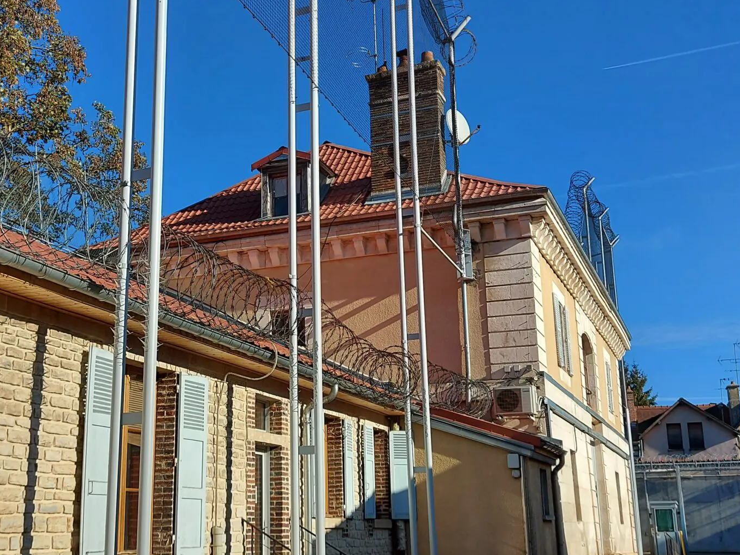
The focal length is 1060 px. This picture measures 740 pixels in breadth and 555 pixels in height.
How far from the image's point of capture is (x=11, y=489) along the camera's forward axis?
6.95m

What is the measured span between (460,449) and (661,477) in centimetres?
3117

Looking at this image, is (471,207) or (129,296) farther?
(471,207)

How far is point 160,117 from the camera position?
706 centimetres

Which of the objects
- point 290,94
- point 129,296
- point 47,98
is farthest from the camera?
point 47,98

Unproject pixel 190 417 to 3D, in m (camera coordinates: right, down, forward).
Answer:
(-1.56, 1.21, 9.11)

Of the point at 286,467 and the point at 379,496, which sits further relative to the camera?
the point at 379,496

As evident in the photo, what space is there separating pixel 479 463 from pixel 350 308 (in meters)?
5.25

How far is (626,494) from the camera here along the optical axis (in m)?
28.7

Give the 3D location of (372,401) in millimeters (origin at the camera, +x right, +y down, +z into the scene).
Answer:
(29, 1558, 13380)

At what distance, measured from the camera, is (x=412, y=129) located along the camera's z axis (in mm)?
13512

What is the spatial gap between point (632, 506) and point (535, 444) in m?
15.3

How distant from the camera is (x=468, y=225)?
19.1m

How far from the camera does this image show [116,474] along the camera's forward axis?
21.0 ft

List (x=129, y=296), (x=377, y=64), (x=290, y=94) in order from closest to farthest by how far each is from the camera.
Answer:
(x=129, y=296)
(x=290, y=94)
(x=377, y=64)

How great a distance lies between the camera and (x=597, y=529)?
2227 cm

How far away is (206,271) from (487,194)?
11.6 m

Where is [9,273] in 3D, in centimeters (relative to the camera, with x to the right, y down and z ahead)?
(-232, -2, 665)

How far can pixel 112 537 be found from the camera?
627 cm

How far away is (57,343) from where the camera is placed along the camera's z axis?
7645 millimetres

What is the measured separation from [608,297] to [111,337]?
20443mm

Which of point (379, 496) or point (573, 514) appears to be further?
point (573, 514)

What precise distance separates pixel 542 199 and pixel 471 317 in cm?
239
